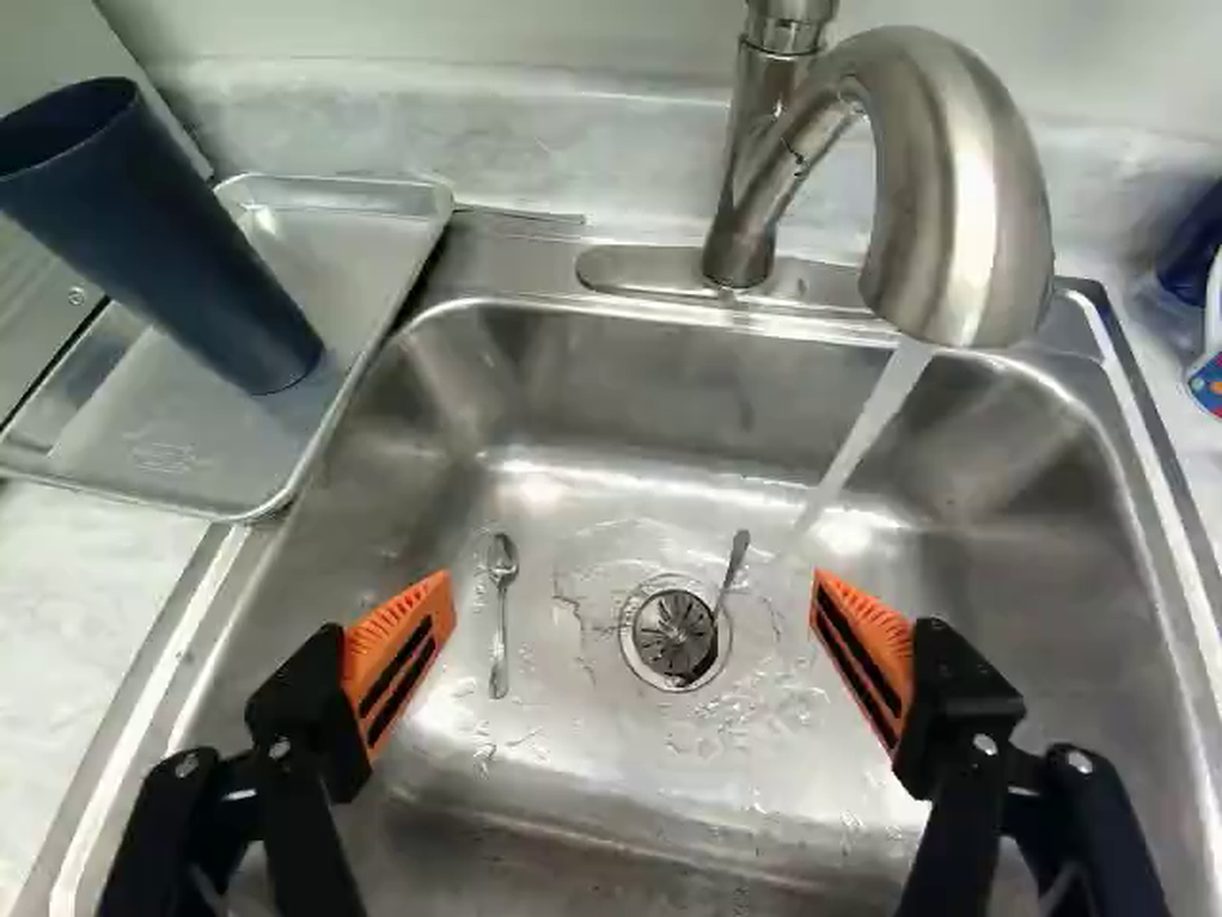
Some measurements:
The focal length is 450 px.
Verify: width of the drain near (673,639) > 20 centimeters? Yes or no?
no
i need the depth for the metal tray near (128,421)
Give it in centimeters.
I'd say 31.3 centimeters.
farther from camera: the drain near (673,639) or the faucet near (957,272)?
The drain is farther.
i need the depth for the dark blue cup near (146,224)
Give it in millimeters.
About 216 millimeters.
